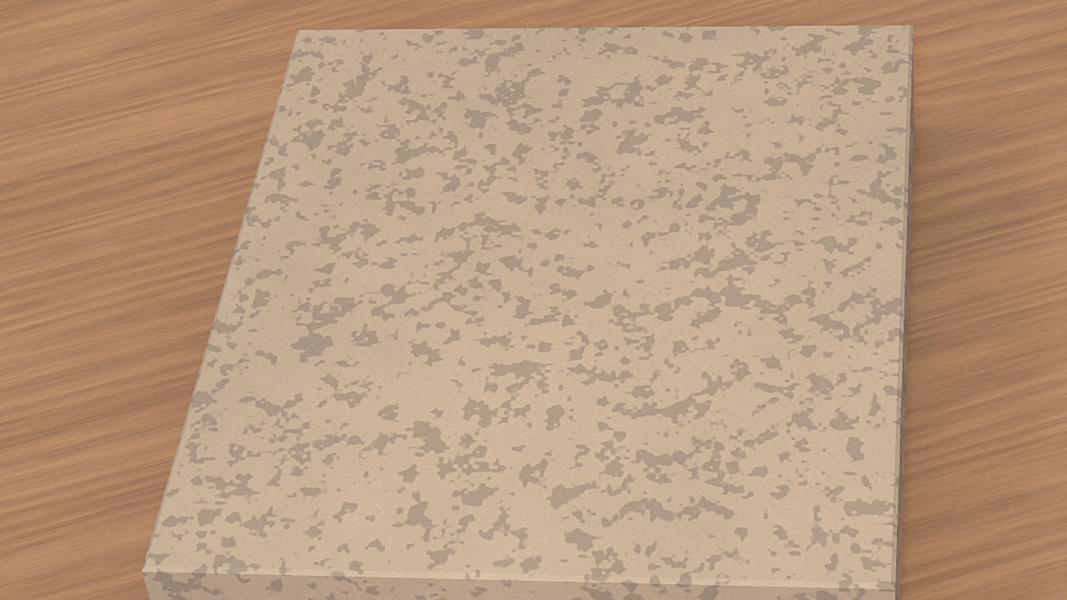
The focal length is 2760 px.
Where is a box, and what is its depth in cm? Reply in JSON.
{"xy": [561, 323], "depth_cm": 55.7}
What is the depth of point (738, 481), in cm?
52.1
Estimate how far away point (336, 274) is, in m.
0.575
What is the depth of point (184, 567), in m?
0.520
